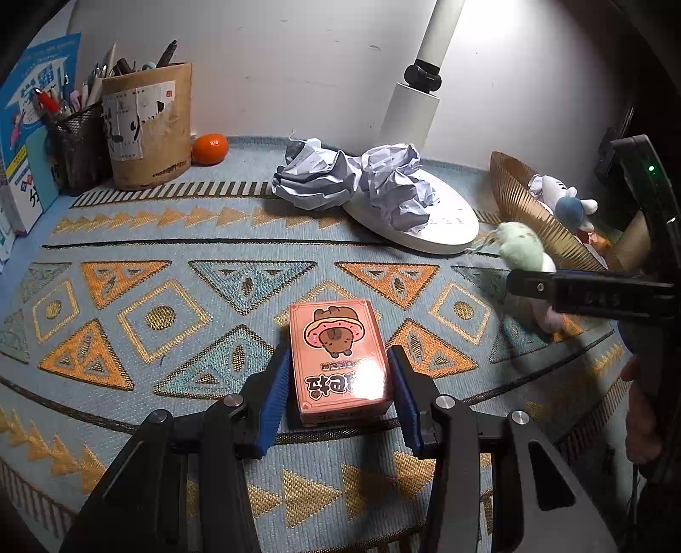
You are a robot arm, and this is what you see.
1. the camera and the spot at pixel (353, 393) more than 7.2 cm apart?
Yes.
2. the camera and the spot at pixel (541, 317) more than 7 cm apart?
Yes.
3. the camera and the spot at pixel (376, 422) more than 15 cm apart?
No.
4. the camera and the spot at pixel (216, 284) more than 6 cm apart?
Yes.
5. the camera and the spot at pixel (410, 297) more than 30 cm apart?
No.
